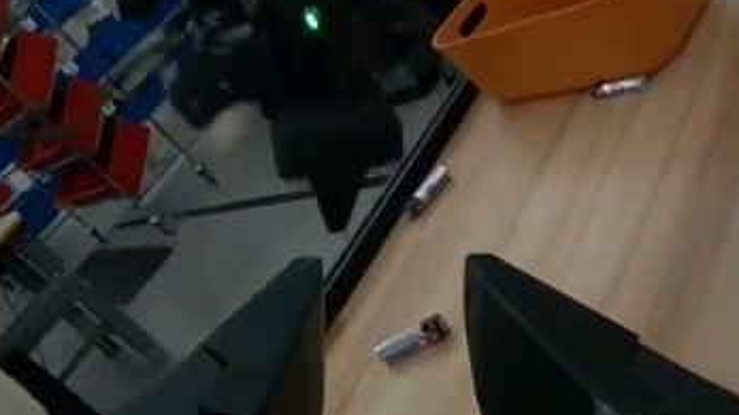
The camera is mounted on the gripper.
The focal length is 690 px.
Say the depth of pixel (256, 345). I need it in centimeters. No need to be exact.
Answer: about 8 cm
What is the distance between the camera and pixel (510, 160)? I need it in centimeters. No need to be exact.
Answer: about 55 cm
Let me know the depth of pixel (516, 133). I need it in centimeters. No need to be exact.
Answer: about 58 cm
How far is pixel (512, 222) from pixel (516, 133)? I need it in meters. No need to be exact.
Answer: about 0.12 m
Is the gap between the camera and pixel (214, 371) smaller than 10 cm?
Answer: yes
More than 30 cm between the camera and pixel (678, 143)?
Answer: yes
